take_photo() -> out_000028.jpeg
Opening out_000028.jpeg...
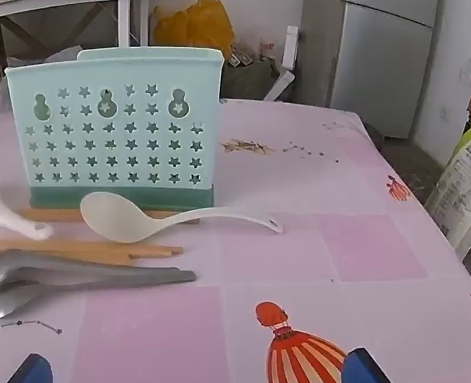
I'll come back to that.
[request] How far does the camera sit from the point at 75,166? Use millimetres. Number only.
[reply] 304
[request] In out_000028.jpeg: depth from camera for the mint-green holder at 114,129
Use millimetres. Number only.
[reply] 292
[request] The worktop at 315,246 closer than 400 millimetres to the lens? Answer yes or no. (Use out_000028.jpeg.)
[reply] yes
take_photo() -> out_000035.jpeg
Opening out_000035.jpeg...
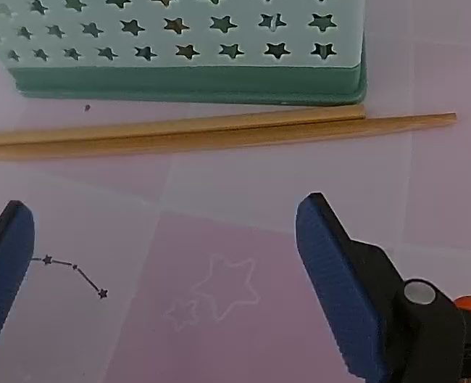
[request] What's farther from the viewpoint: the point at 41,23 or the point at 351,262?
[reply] point at 41,23
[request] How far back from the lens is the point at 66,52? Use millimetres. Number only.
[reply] 185
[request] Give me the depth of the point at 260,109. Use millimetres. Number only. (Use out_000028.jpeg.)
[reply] 629
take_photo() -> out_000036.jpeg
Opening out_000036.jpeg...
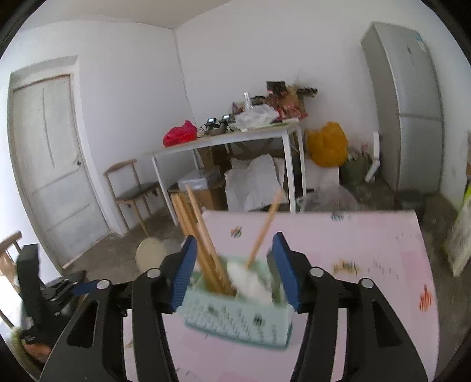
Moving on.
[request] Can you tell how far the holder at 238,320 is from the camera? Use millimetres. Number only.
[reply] 176
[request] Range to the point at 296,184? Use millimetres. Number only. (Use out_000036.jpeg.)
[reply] 1715
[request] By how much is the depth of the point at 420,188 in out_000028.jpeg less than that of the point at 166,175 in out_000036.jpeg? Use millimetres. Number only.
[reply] 623
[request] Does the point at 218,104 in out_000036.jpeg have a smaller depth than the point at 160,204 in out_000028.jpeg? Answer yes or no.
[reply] no
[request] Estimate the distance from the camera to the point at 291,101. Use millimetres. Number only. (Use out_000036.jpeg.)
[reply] 1565
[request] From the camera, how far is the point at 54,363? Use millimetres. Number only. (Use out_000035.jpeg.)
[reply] 170
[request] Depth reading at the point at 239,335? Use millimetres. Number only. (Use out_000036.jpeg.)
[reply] 201
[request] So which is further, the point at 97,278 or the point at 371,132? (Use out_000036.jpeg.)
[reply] point at 371,132
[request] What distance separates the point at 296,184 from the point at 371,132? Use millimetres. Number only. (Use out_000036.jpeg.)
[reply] 1126
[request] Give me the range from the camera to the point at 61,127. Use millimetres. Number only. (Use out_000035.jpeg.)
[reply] 212
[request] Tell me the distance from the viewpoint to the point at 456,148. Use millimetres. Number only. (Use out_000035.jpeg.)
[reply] 174
